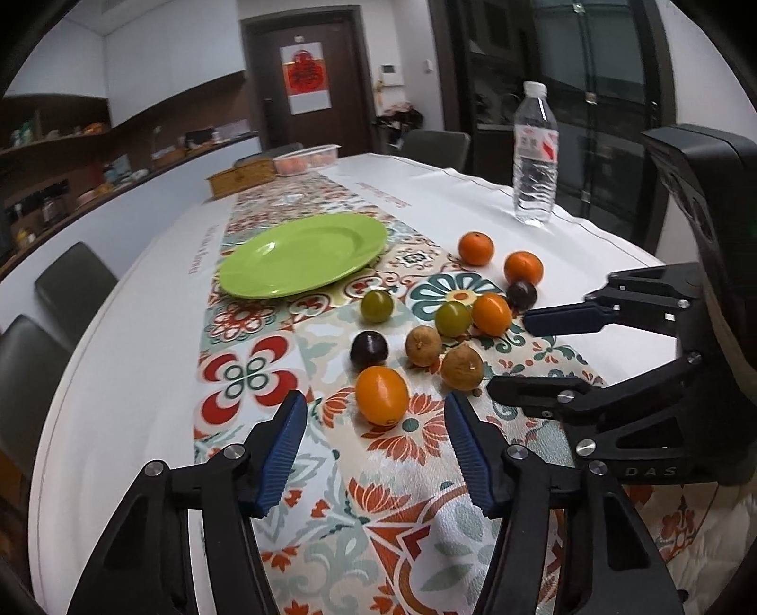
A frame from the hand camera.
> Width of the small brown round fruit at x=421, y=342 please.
25 mm.
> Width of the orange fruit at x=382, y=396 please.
31 mm.
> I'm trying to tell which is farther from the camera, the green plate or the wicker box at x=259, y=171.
The wicker box.
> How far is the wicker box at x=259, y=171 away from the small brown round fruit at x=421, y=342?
1019 mm.
